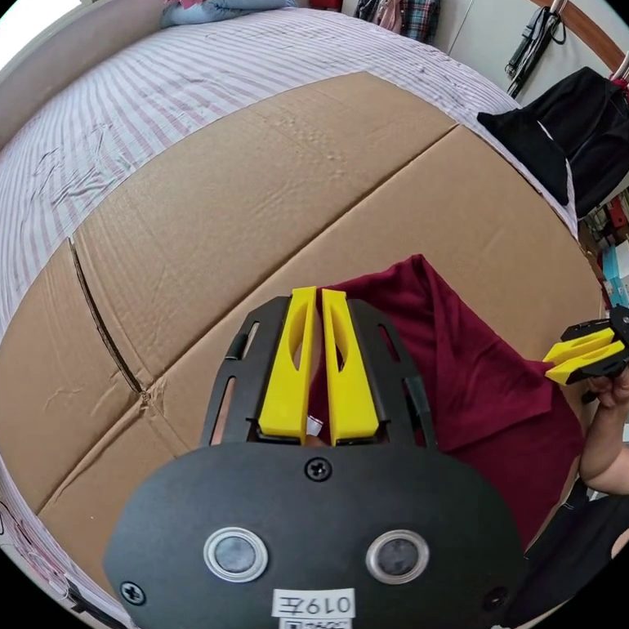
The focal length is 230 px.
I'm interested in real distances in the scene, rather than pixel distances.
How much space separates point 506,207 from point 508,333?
1.089 ft

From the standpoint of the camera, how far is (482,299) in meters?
0.36

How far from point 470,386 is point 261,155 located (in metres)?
0.56

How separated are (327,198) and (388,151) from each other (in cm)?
21.3

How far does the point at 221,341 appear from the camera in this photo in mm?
312

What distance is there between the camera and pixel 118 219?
32.9 cm

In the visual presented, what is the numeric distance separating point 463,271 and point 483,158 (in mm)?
423

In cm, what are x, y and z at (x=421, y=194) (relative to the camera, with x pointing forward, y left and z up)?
(39.7, -22.0, 23.9)

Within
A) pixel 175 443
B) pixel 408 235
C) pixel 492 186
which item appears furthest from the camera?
pixel 492 186

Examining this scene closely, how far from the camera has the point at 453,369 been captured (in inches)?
12.27

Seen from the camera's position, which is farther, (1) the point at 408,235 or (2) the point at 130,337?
(1) the point at 408,235

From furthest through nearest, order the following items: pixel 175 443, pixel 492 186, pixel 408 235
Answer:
1. pixel 492 186
2. pixel 408 235
3. pixel 175 443

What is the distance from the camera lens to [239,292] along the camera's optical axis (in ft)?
1.07

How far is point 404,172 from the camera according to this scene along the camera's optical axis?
404mm

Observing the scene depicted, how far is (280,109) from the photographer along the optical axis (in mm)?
412

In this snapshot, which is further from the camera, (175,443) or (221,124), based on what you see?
(221,124)

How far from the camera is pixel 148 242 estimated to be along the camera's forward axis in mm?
327

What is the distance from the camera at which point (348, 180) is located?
0.38 metres

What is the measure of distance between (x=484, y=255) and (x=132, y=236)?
681 millimetres

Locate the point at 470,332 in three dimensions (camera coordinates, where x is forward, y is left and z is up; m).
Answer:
(0.321, -0.249, -0.033)

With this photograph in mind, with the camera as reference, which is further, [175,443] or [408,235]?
[408,235]

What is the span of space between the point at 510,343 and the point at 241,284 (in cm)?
50.1

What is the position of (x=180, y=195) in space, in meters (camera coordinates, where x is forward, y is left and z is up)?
(0.347, 0.249, 0.215)
